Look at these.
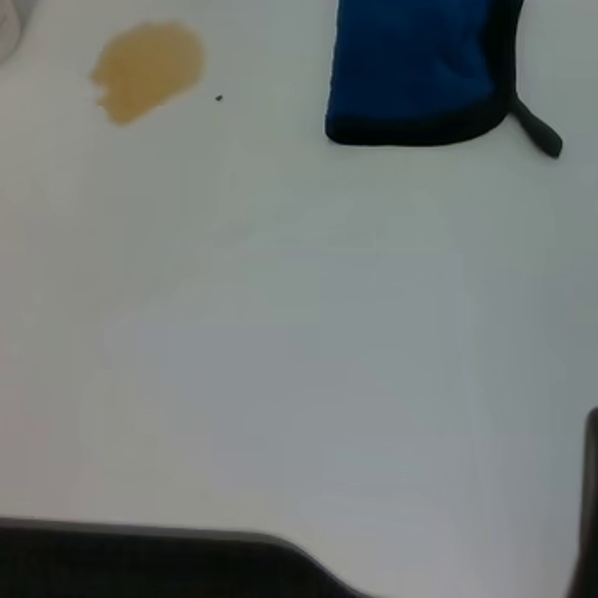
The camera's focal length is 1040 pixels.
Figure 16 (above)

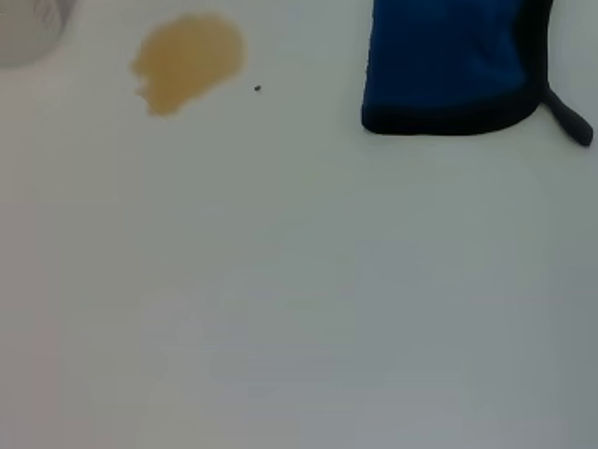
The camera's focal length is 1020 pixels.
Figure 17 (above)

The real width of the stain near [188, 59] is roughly three inches.
